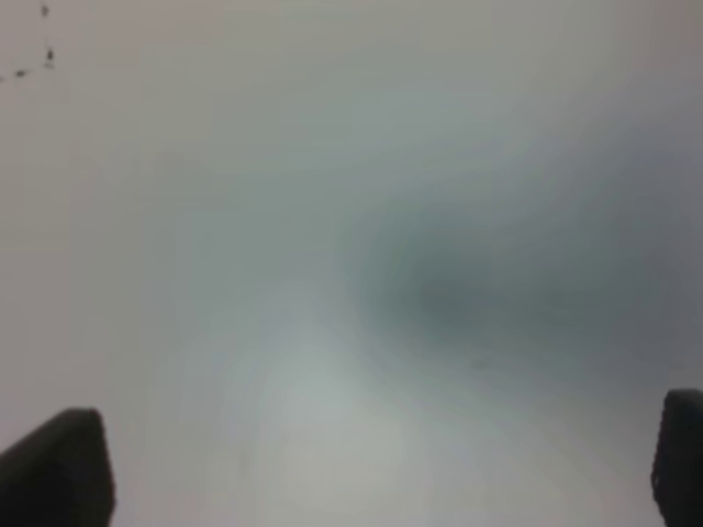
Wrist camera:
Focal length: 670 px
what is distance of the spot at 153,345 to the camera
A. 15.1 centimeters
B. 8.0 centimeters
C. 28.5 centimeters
C. 28.5 centimeters
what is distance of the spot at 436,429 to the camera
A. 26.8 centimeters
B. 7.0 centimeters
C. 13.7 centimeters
A. 26.8 centimeters
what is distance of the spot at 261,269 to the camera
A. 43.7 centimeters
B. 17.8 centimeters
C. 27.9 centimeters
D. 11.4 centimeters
C. 27.9 centimeters
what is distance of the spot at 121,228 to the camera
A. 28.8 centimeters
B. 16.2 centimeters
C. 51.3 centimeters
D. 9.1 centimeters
A. 28.8 centimeters
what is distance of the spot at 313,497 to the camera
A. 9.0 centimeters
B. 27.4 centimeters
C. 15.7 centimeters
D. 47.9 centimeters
B. 27.4 centimeters
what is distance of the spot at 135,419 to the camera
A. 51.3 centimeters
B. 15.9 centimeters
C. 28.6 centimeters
C. 28.6 centimeters
